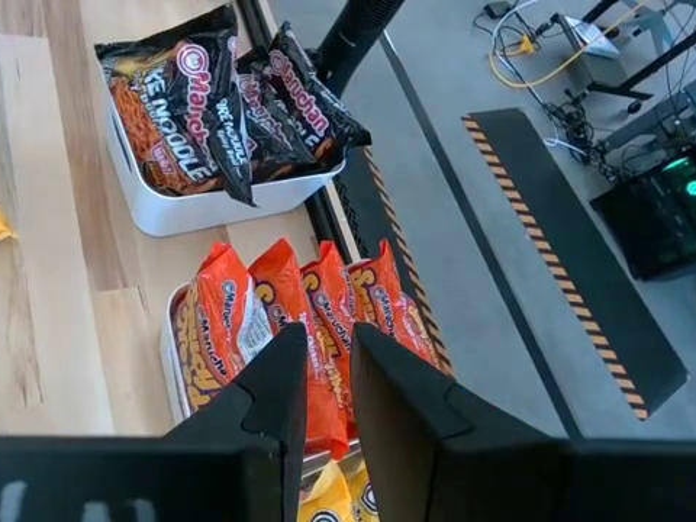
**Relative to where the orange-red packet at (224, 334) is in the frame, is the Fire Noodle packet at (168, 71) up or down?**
up

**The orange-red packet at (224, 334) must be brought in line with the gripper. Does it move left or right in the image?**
right

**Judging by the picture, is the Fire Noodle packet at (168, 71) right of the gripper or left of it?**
left

